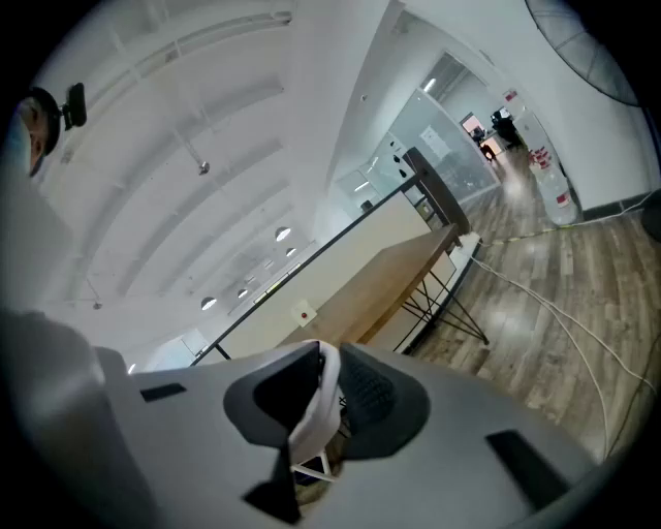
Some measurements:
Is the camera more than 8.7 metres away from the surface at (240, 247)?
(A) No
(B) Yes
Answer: A
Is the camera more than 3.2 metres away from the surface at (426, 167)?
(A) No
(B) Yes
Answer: A
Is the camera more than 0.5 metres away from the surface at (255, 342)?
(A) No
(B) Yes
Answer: B
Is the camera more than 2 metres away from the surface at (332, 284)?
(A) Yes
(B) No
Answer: B
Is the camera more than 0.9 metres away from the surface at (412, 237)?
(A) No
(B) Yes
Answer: B
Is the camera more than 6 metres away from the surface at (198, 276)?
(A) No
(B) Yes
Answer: A
